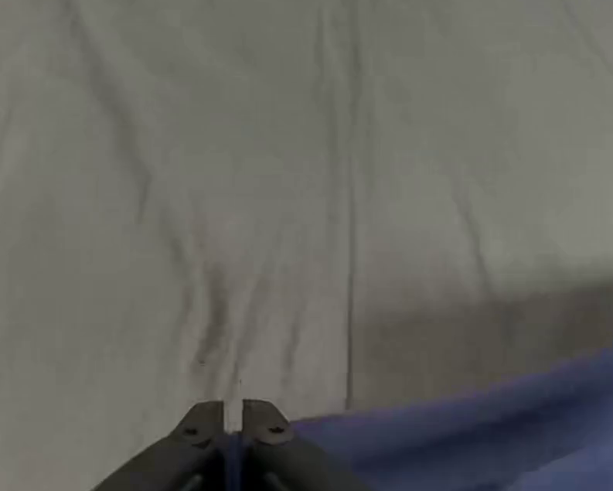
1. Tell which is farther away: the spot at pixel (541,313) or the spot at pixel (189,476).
The spot at pixel (541,313)
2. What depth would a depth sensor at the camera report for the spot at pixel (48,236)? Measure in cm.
22.5 cm
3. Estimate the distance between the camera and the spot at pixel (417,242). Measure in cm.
26.3 cm
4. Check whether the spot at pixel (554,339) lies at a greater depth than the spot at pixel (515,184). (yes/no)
No
